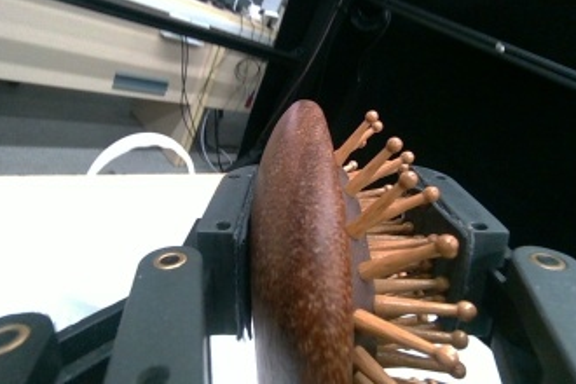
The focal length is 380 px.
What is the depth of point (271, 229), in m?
0.076
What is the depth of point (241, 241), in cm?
8.2
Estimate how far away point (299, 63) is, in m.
1.455
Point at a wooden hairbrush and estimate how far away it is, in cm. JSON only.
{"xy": [309, 297], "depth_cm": 6.5}
